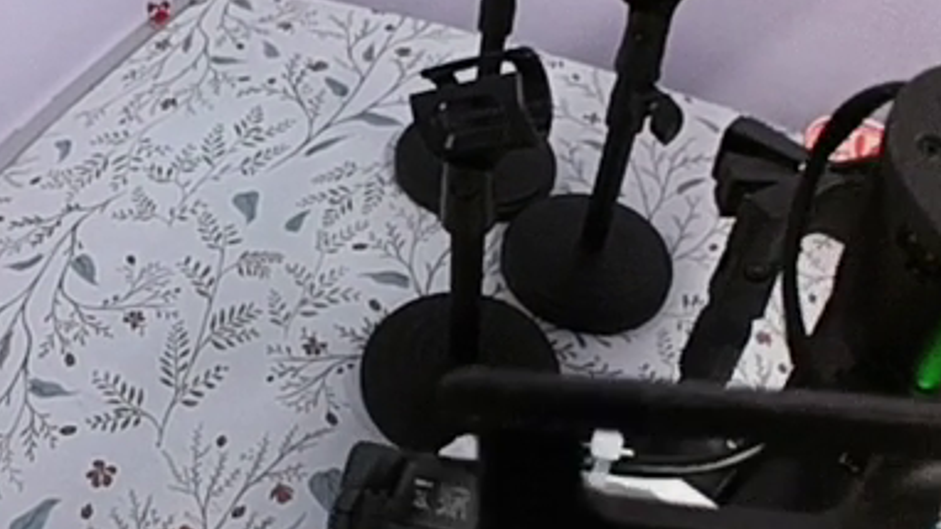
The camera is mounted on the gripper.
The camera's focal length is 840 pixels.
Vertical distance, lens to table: 0.390 meters.
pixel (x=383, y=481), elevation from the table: 0.233 meters.
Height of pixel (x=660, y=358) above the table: 0.000 meters.
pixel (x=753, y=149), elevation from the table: 0.222 meters.
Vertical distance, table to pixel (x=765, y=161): 0.221 meters.
